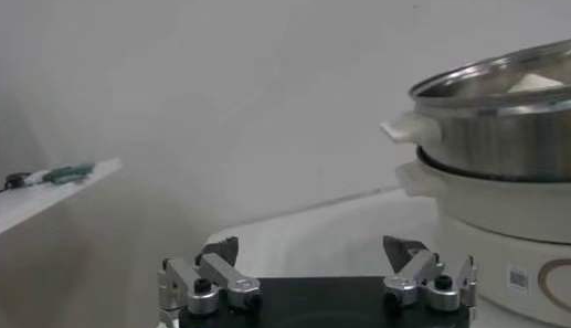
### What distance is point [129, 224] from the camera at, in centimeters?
82.3

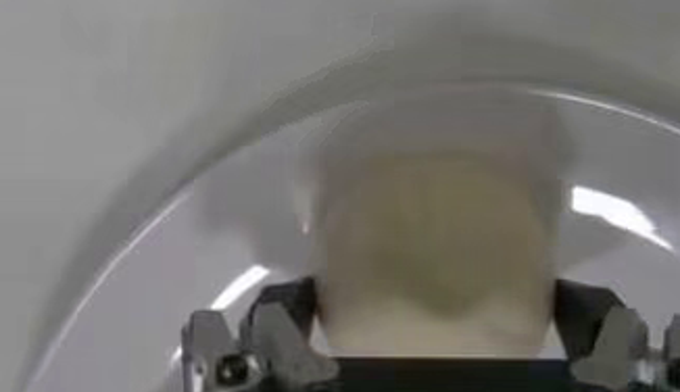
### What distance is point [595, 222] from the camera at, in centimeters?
23.6

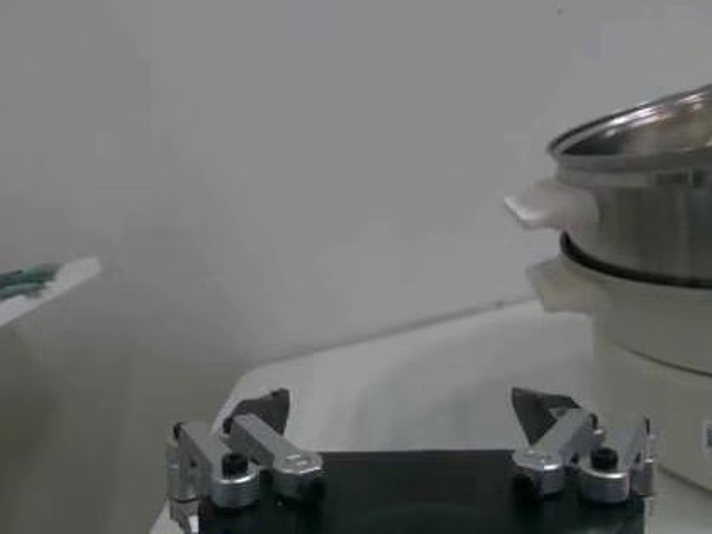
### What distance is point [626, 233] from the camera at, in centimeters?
31.6

